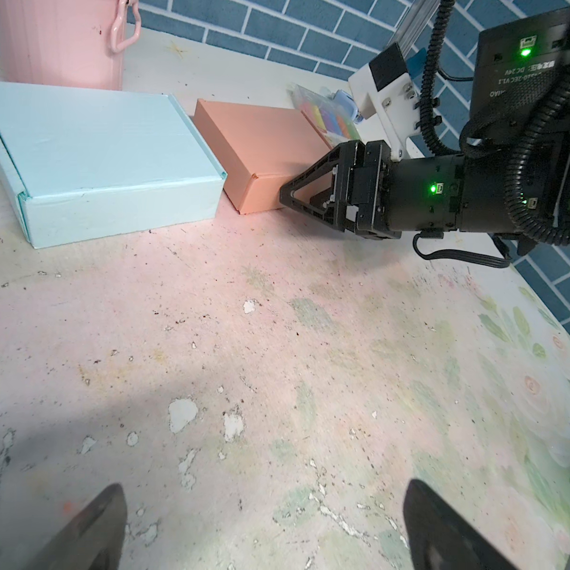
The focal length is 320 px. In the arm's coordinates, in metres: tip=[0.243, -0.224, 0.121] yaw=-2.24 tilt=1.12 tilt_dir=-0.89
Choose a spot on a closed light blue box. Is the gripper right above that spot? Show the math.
Closed light blue box: pixel (95, 148)
Where the gripper would land: (172, 522)
Gap right in the image ~ -0.099 m
Gap up in the image ~ 0.210 m
Image right, in the arm's axes = (cos(yaw), sin(yaw)) = (cos(-2.24), sin(-2.24)) = (-0.620, -0.784)
Image up, in the arm's axes = (-sin(yaw), cos(yaw)) = (0.784, -0.620)
Move = gap right * image right + gap up * image up = -0.099 * (-0.620, -0.784) + 0.210 * (0.784, -0.620) = (0.226, -0.053) m
New position = tip + move = (0.243, -0.224) + (0.226, -0.053) = (0.469, -0.277) m
Length of the move = sqrt(0.226**2 + (-0.053)**2) = 0.232 m
Lined up (within 0.02 m)? 0.232 >= 0.02, so no
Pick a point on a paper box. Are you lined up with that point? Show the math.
Paper box: pixel (264, 143)
Where the gripper would land: (172, 522)
Gap right in the image ~ 0.035 m
Gap up in the image ~ 0.308 m
Image right, in the arm's axes = (cos(yaw), sin(yaw)) = (cos(-2.24), sin(-2.24)) = (-0.620, -0.784)
Image up, in the arm's axes = (-sin(yaw), cos(yaw)) = (0.784, -0.620)
Move = gap right * image right + gap up * image up = 0.035 * (-0.620, -0.784) + 0.308 * (0.784, -0.620) = (0.220, -0.218) m
New position = tip + move = (0.243, -0.224) + (0.220, -0.218) = (0.463, -0.442) m
Length of the move = sqrt(0.220**2 + (-0.218)**2) = 0.310 m
Lined up (within 0.02 m)? 0.310 >= 0.02, so no
